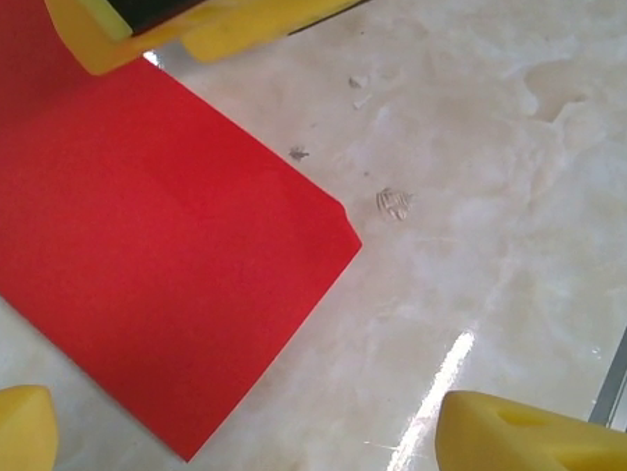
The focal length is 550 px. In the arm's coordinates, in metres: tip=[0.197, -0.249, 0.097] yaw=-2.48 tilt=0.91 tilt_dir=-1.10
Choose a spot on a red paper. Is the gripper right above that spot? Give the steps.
Red paper: at (138, 227)
Spot straight below the gripper: (181, 437)
Error right in the picture ~ -0.019 m
Error up in the picture ~ 0.067 m
Picture right, in the arm's axes = (cos(yaw), sin(yaw)) = (cos(-2.48), sin(-2.48)) = (-0.789, -0.614)
Picture up, in the arm's axes = (-sin(yaw), cos(yaw)) = (0.614, -0.789)
Move = error right * picture right + error up * picture up = -0.019 * (-0.789, -0.614) + 0.067 * (0.614, -0.789) = (0.056, -0.041) m
New position = tip + move = (0.197, -0.249) + (0.056, -0.041) = (0.253, -0.290) m
Length of the move = sqrt(0.056**2 + (-0.041)**2) = 0.069 m
Lined up (within 0.02 m)? 0.069 >= 0.02, so no
